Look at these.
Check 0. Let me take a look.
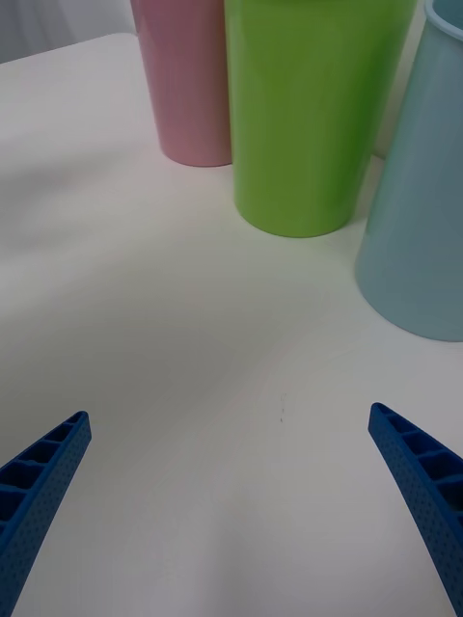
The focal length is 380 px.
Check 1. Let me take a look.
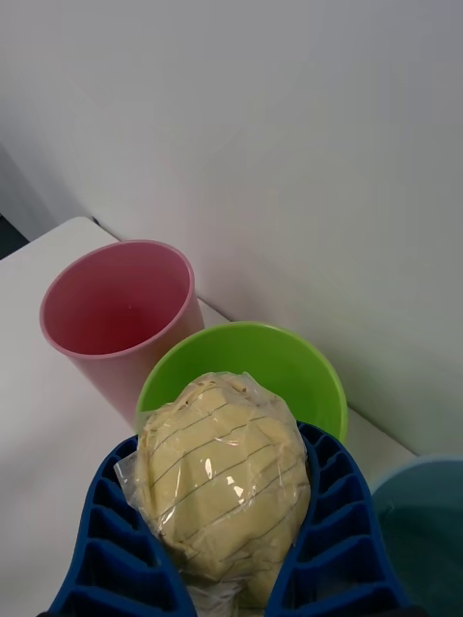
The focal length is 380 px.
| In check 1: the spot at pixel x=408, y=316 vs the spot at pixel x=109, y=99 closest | The spot at pixel x=408, y=316. |
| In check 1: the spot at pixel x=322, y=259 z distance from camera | 37.3 centimeters. |
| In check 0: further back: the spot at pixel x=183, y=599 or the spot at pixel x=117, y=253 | The spot at pixel x=117, y=253. |
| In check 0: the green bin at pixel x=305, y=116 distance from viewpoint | 32.2 centimeters. |
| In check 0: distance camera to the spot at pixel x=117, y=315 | 36.9 centimeters. |
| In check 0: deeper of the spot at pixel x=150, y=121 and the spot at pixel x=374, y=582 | The spot at pixel x=150, y=121. |
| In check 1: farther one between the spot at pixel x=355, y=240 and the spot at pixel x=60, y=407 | The spot at pixel x=60, y=407. |
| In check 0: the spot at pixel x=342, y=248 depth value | 41.9 centimeters. |
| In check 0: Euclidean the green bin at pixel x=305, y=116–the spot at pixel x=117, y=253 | 23.7 centimeters. |
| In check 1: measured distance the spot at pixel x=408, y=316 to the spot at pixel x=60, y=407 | 49.6 centimeters. |
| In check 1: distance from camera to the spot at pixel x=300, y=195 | 34.3 centimeters. |
